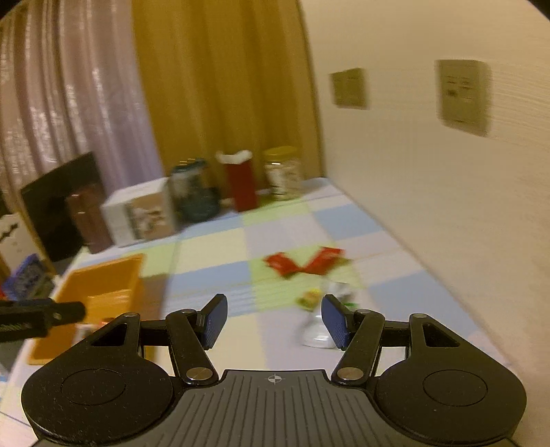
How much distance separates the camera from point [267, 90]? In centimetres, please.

66.9cm.

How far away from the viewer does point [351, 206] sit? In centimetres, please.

I'd say 62.8cm.

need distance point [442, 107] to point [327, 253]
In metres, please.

My estimate is 0.299m.

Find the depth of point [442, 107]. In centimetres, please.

Maybe 25.4cm.

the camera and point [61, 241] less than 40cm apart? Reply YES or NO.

NO

